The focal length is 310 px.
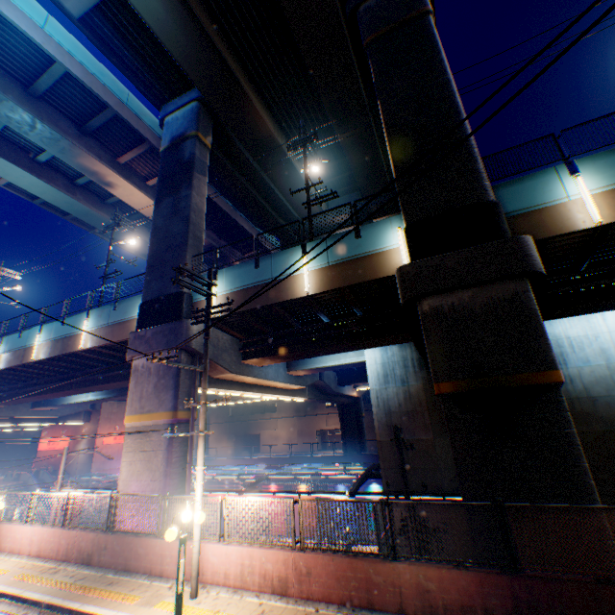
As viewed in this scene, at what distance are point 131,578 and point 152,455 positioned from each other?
426 cm

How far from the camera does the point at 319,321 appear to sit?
16.5m

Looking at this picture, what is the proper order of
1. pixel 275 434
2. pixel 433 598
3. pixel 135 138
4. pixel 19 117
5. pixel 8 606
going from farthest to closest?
pixel 275 434 > pixel 135 138 > pixel 19 117 > pixel 8 606 > pixel 433 598

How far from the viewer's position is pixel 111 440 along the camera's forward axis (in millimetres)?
40781

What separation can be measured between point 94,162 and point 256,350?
1882 cm

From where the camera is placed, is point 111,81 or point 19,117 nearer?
point 19,117

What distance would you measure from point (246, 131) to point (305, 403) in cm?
4491

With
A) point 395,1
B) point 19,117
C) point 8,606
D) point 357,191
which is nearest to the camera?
point 8,606

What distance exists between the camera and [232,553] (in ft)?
29.1

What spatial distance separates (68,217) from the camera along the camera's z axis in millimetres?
30016

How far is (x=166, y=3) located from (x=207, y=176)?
807cm

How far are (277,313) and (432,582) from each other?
1083 centimetres

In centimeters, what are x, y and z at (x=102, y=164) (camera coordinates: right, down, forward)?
(-1516, -1054, 2272)

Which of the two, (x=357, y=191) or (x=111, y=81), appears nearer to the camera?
(x=111, y=81)

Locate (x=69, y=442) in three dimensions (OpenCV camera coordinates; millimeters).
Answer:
(-31711, 18002, 41000)

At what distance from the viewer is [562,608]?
5.92 m

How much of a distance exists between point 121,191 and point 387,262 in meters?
24.0

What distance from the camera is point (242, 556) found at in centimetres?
873

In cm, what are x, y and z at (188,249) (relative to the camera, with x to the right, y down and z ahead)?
(-642, -314, 1662)

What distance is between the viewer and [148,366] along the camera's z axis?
1484 centimetres

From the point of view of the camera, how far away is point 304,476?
2105 cm

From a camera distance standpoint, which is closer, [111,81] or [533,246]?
[533,246]

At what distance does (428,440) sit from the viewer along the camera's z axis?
17.4m
